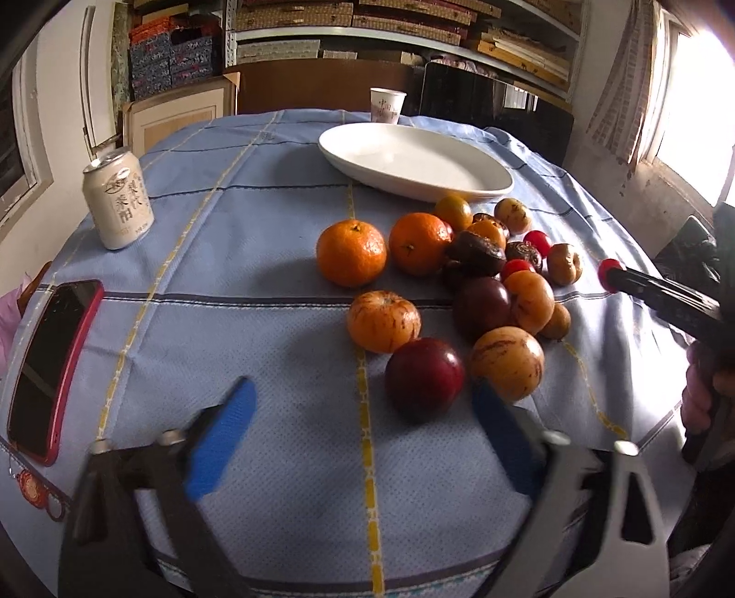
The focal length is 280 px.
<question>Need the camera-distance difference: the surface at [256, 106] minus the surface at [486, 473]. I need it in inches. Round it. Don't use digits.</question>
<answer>thirty-six inches</answer>
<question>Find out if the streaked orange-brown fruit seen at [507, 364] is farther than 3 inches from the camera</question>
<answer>yes</answer>
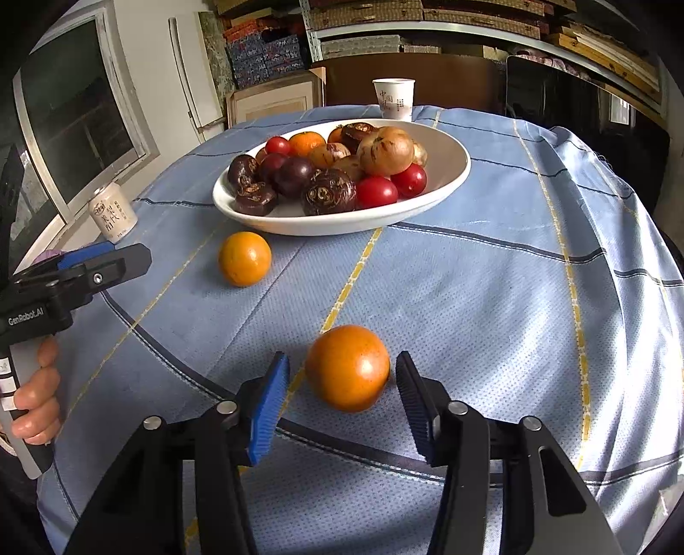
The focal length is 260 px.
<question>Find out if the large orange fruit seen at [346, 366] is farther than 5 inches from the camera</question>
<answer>no</answer>
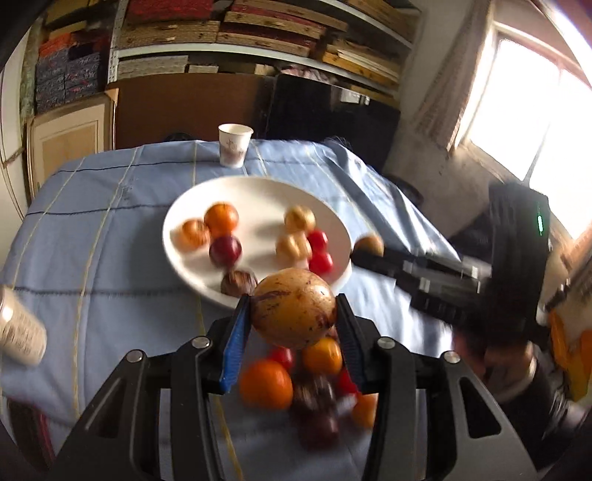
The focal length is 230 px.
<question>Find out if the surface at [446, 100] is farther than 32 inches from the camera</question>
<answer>yes</answer>
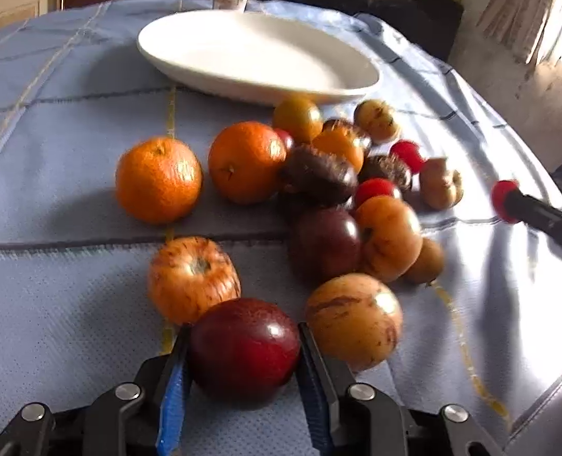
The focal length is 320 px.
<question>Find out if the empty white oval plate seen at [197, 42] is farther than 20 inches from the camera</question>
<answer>no</answer>
